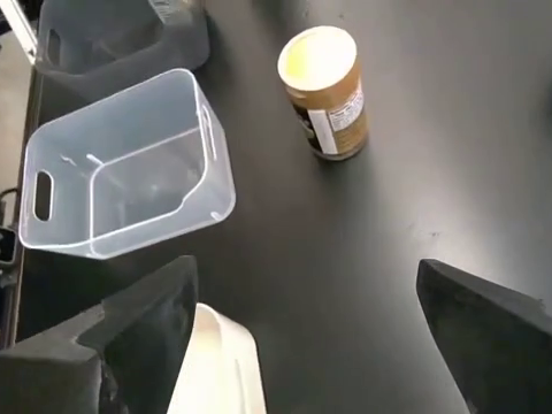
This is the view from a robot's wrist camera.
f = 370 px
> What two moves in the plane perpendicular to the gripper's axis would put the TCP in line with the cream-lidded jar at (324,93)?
right: 2.5 centimetres and up: 3.9 centimetres
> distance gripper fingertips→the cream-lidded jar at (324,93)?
19.4 centimetres
